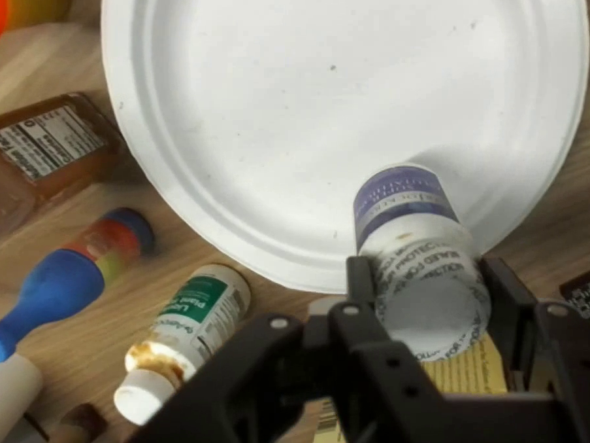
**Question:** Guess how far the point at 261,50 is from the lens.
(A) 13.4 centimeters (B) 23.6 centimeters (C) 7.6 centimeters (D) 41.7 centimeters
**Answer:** (B)

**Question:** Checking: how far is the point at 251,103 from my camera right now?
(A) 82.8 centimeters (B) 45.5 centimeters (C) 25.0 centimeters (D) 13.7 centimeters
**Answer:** (C)

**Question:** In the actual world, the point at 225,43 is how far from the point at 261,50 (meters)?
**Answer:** 0.018 meters

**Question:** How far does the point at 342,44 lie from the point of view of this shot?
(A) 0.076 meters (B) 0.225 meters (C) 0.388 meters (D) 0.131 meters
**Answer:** (B)

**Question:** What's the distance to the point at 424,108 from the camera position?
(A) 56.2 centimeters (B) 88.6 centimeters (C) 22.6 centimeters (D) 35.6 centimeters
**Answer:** (C)

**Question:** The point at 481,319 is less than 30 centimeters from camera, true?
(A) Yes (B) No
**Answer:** (A)

